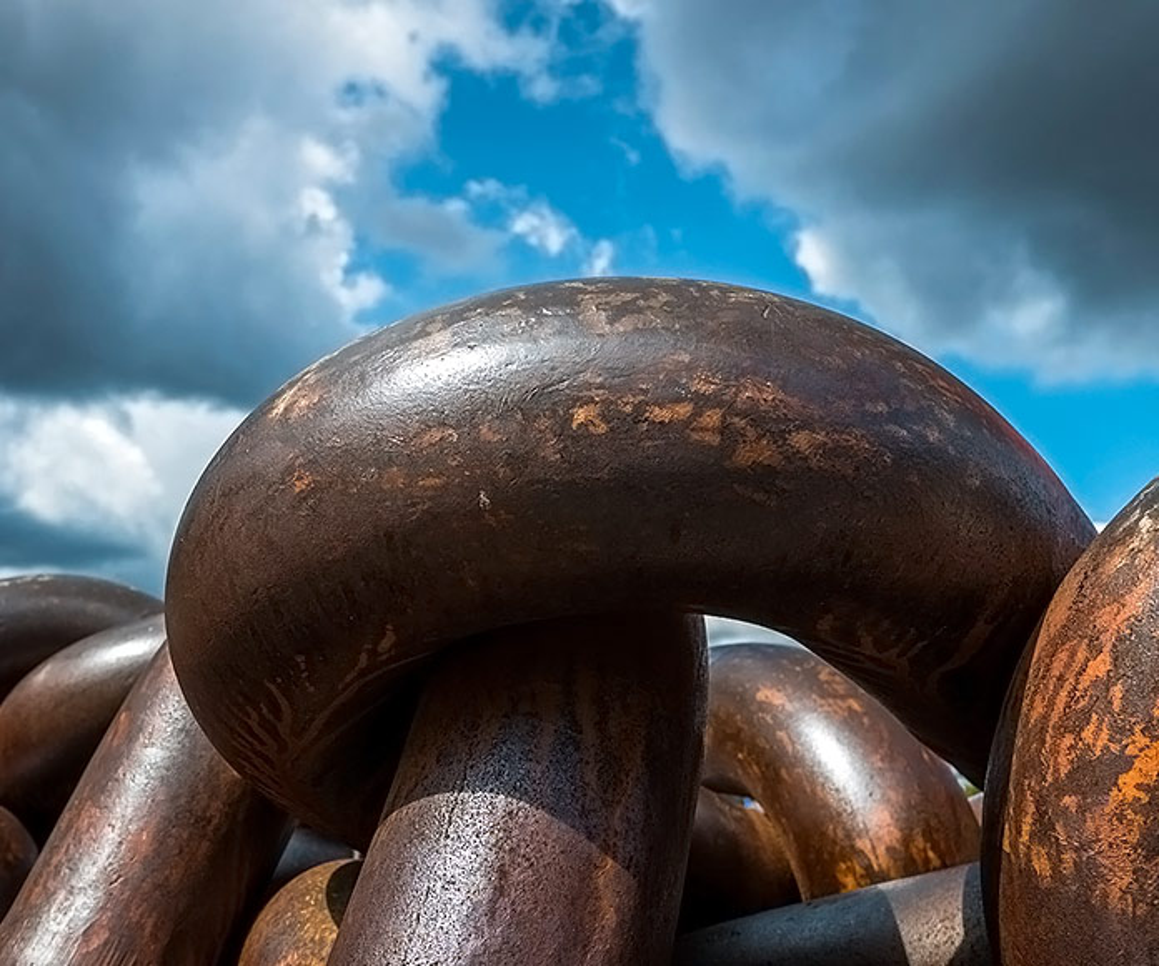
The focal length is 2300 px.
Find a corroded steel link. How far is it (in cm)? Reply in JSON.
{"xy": [600, 513], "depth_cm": 108.3}
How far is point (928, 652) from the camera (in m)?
1.17
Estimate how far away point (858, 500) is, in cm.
110.0
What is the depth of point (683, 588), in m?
1.11
